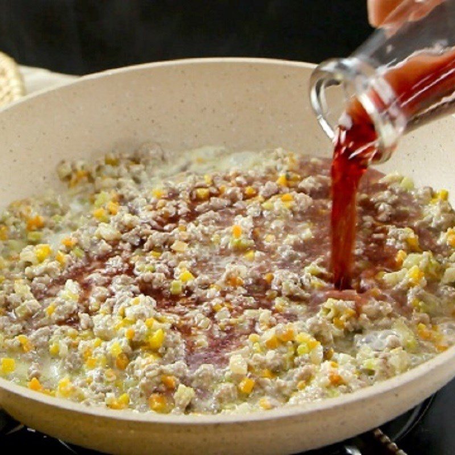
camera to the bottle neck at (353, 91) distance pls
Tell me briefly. About 60.3 cm.
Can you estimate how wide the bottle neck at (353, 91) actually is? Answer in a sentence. I'd put it at 3.7 cm.
